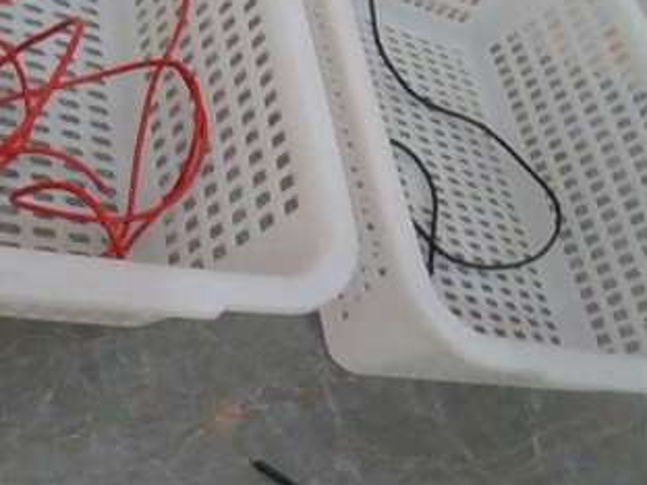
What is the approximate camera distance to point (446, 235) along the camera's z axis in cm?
50.3

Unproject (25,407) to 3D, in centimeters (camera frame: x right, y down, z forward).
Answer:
(-11.7, 6.5, 30.5)

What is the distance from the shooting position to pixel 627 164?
53.7cm

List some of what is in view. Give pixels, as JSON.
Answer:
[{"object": "single black cable", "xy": [432, 195]}]

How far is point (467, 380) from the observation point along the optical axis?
43.9 centimetres

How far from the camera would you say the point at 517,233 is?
21.55 inches

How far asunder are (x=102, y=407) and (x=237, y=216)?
0.097 meters

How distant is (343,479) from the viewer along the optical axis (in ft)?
1.244

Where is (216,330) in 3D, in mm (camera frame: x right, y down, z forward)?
(-50, 41, 379)

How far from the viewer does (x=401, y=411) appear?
0.422 m

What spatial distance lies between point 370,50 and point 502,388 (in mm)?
234

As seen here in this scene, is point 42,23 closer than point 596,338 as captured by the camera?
Yes

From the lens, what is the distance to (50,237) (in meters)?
0.343

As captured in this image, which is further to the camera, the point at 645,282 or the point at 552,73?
the point at 552,73

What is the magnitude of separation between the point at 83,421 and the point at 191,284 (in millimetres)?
106

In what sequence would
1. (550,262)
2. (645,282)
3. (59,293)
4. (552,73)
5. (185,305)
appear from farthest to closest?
1. (552,73)
2. (550,262)
3. (645,282)
4. (185,305)
5. (59,293)

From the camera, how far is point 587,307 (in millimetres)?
526

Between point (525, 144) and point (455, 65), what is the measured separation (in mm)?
78
